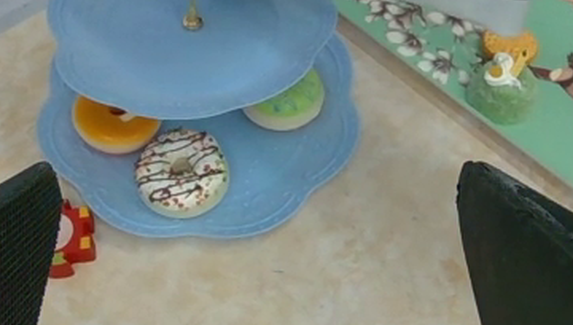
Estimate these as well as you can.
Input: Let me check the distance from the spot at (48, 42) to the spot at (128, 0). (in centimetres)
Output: approx. 15.5 cm
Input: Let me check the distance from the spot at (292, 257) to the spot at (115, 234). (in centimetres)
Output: approx. 13.1 cm
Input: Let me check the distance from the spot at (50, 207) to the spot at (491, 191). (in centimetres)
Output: approx. 8.7 cm
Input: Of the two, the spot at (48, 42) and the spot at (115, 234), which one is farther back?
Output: the spot at (48, 42)
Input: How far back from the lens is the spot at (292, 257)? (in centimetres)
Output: approx. 51.0 cm
